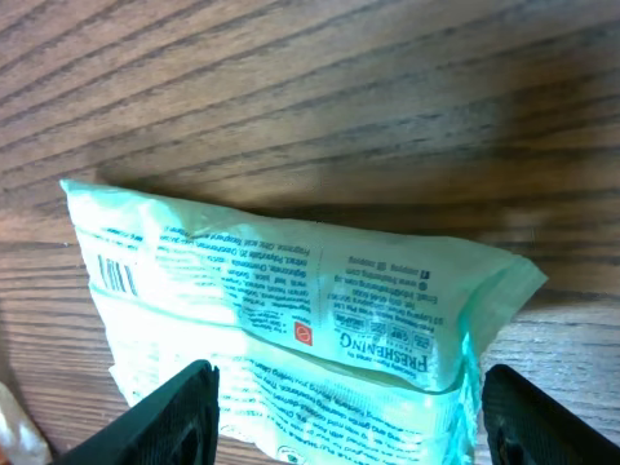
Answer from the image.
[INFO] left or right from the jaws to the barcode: left
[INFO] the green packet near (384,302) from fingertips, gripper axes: right: 0.00 m, up: 0.02 m and forward: 0.00 m
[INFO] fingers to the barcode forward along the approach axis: 0.03 m
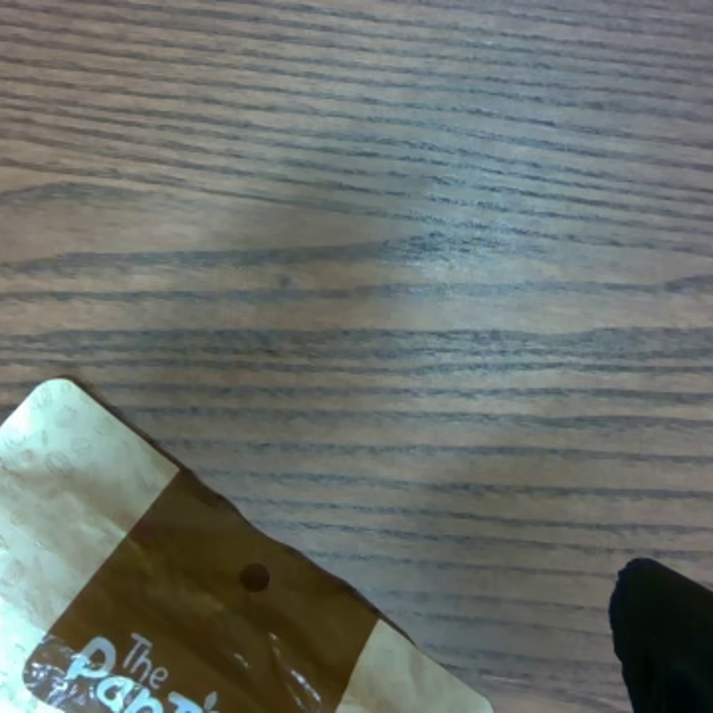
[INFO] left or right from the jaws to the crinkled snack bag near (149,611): left
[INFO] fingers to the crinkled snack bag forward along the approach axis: 0.05 m
